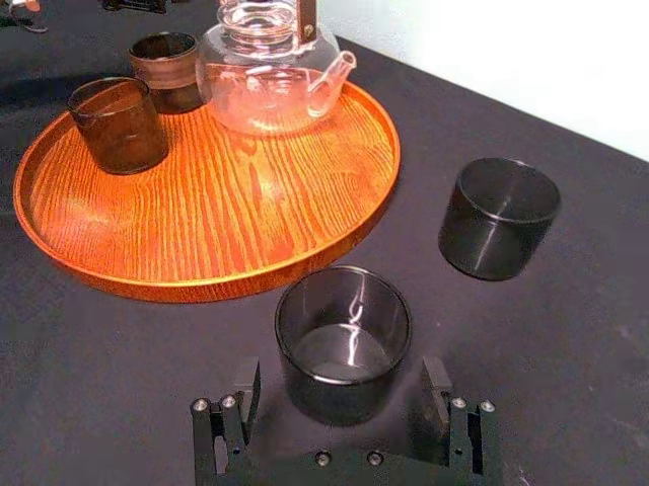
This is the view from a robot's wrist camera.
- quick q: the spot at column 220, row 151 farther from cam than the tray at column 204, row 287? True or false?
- True
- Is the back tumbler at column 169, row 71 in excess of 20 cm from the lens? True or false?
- True
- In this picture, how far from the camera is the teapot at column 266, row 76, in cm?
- 34.4 cm
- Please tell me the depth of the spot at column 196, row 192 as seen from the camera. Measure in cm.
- 33.6 cm
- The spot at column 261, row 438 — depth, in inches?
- 8.2 in
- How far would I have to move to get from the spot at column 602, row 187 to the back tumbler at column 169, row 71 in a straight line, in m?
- 0.413 m
